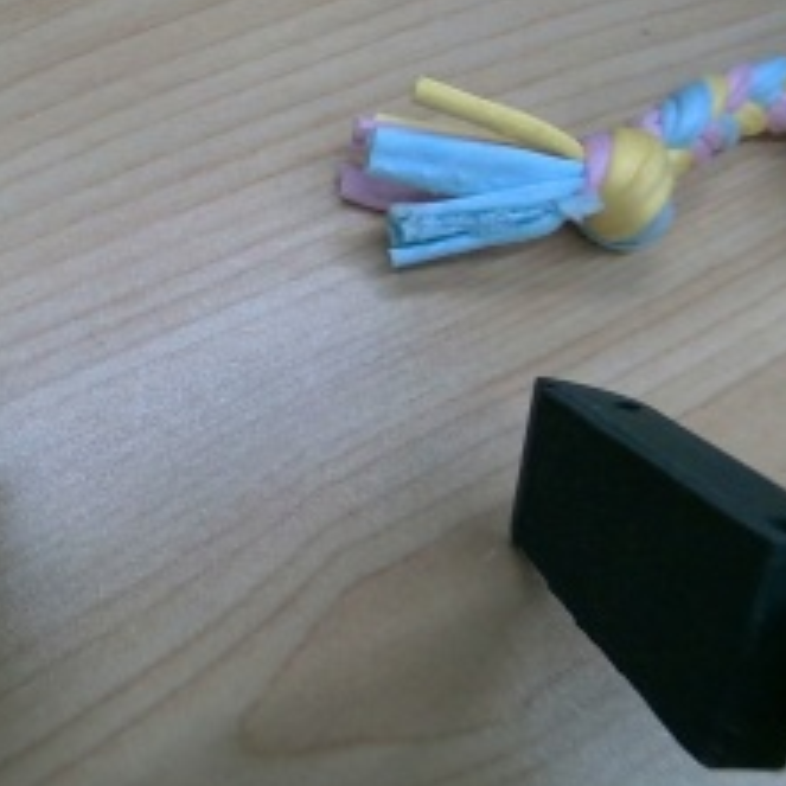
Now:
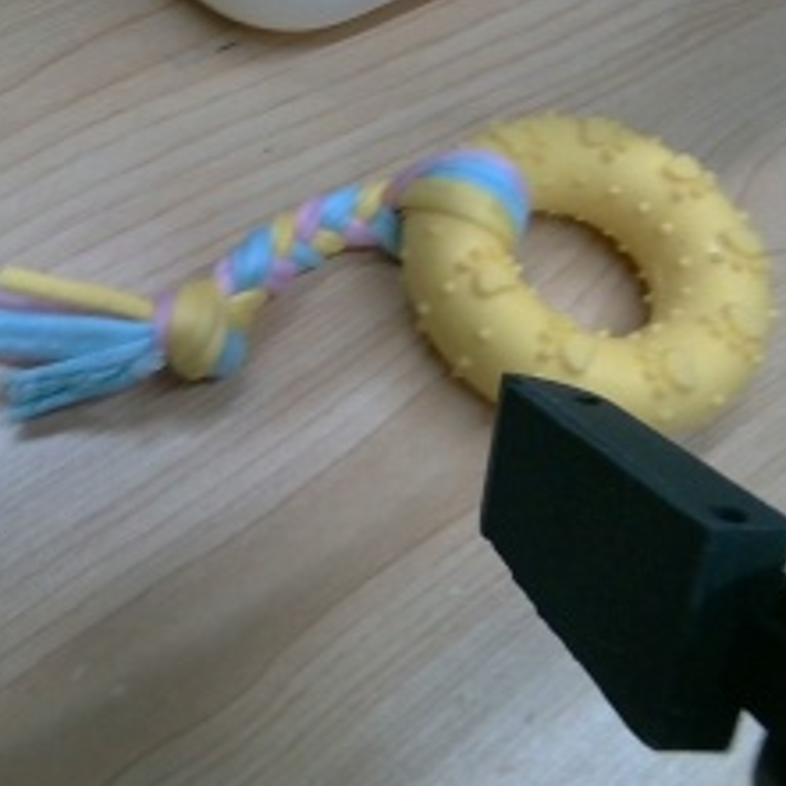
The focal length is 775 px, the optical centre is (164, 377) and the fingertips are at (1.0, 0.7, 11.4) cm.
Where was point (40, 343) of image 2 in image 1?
[448, 171]
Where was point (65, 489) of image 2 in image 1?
[451, 350]
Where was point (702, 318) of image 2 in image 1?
out of view
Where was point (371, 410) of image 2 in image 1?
out of view
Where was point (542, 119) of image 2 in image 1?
out of view
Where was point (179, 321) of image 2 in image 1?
[620, 162]
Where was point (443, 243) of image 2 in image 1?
out of view
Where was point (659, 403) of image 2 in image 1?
out of view
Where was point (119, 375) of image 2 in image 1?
[540, 217]
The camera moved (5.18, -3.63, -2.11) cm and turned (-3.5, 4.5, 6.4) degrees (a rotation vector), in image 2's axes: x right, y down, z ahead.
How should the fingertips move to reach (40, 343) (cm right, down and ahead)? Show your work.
Same point in image 1: (448, 171)
Lens distortion: small
With the camera's turn undone = (448, 171) rotated by (3.5, -4.5, -6.4) degrees = (359, 98)
Parallax in x = 359 - 40 = 319 px
Pixels from centre = 359 - 164 = 195 px
Depth = (focal length · move right - pixels from centre · move ahead) / parallax = (775 · 5.18 - 195 · (-2.11)) / 319 = (4014.5 - (-411.45)) / 319 = 4425.95 / 319 = 13.9 cm
Right of the camera = (x - centre x) · depth / focal length = (40 - 164) · 13.9 / 775 = -2.2 cm
Down from the camera = (y - centre y) · depth / focal length = (343 - 377) · 13.9 / 775 = -0.6 cm
Offset = (right, down, depth) - fingertips = (-2.2, -0.6, 13.9) - (1.0, 0.7, 11.4) = (-3.2, -1.3, 2.5) cm
Between the fingers? no
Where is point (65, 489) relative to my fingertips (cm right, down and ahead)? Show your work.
Same point in image 1: (451, 350)
Lens distortion: small
With the camera's turn undone = (451, 350) rotated by (3.5, -4.5, -6.4) degrees = (378, 276)
Parallax in x = 378 - 65 = 313 px
Pixels from centre = 378 - 164 = 214 px
Depth = (focal length · move right - pixels from centre · move ahead) / parallax = (775 · 5.18 - 214 · (-2.11)) / 313 = (4014.5 - (-451.54)) / 313 = 4466.04 / 313 = 14.3 cm
Right of the camera = (x - centre x) · depth / focal length = (65 - 164) · 14.3 / 775 = -1.8 cm
Down from the camera = (y - centre y) · depth / focal length = (489 - 377) · 14.3 / 775 = 2.1 cm
Offset = (right, down, depth) - fingertips = (-1.8, 2.1, 14.3) - (1.0, 0.7, 11.4) = (-2.8, 1.4, 2.9) cm
Between the fingers? no
